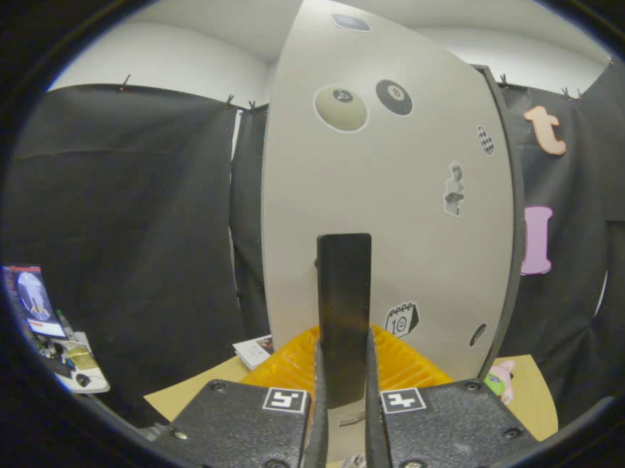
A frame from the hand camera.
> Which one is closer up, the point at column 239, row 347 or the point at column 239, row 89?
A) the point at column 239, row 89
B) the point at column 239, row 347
B
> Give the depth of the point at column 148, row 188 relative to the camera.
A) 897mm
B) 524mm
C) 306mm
A
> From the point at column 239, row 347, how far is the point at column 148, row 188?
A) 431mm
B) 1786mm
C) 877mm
C
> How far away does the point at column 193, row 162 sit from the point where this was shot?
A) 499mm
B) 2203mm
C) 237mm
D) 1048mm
D
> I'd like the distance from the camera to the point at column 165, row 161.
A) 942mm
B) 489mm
A
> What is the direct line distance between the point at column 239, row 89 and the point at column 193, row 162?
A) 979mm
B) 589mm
A
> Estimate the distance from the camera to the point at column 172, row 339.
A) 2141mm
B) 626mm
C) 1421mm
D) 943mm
D
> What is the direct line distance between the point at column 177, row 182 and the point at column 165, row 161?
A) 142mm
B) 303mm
A
